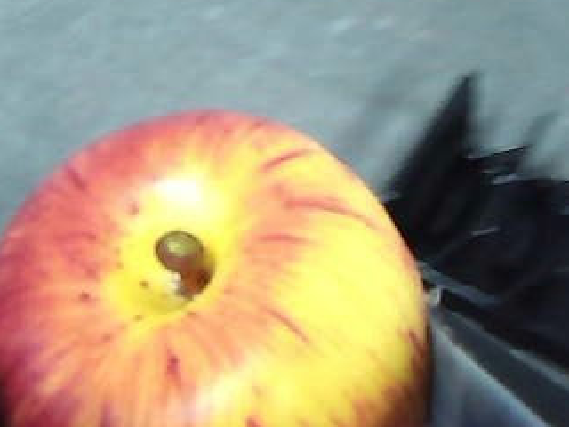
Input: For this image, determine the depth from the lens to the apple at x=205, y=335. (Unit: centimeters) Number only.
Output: 10.5
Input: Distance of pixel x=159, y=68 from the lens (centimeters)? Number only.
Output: 59.2
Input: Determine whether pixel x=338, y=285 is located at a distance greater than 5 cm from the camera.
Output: yes
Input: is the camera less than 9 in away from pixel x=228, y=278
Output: yes
